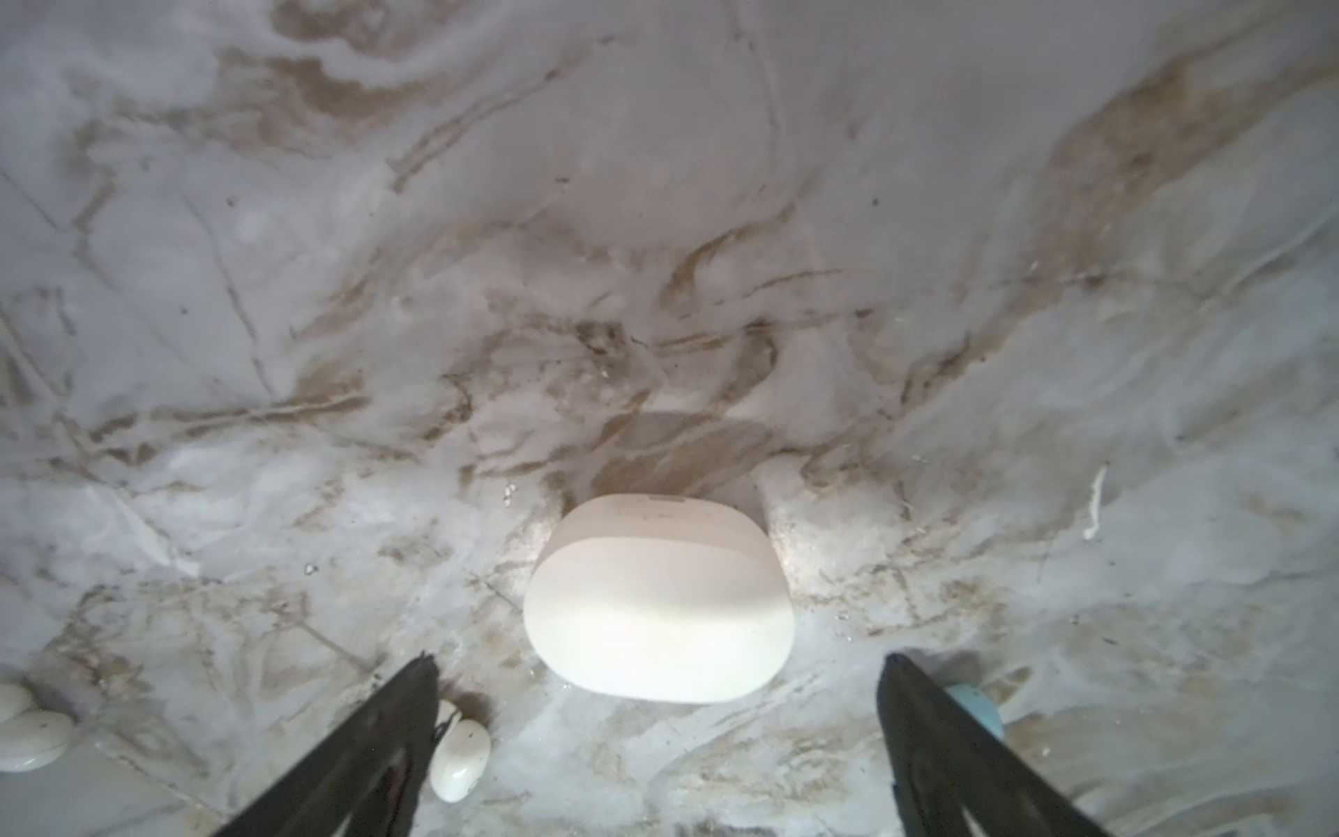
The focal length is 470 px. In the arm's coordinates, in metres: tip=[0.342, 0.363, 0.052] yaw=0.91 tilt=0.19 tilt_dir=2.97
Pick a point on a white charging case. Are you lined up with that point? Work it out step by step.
White charging case: at (657, 597)
Spot straight below the gripper: (665, 651)
Gap right in the image ~ -0.002 m
Gap up in the image ~ 0.014 m
Image right, in the arm's axes = (cos(yaw), sin(yaw)) = (cos(0.91), sin(0.91)) = (0.614, 0.790)
Image up, in the arm's axes = (-sin(yaw), cos(yaw)) = (-0.790, 0.614)
Move = gap right * image right + gap up * image up = -0.002 * (0.614, 0.790) + 0.014 * (-0.790, 0.614) = (-0.012, 0.007) m
Goal = tip + move = (0.342, 0.363) + (-0.012, 0.007) = (0.330, 0.370) m
Length of the move = sqrt((-0.012)**2 + 0.007**2) = 0.014 m
Lined up (within 0.02 m)? 0.014 < 0.02, so yes
